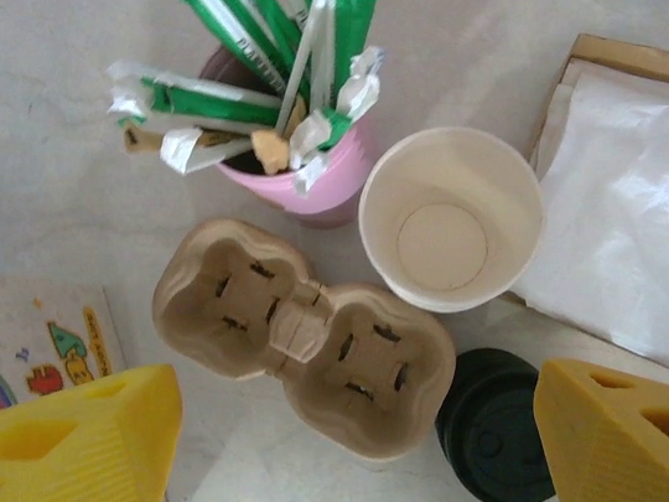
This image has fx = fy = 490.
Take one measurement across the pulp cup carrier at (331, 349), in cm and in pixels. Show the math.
Actual span ≈ 21.4 cm
Edges: (173, 258), (437, 410)
Span in the image = sqrt((437 - 173)^2 + (410 - 258)^2) = 305 px
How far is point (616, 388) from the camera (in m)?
0.077
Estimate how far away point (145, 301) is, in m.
0.432
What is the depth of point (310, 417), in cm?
32.5
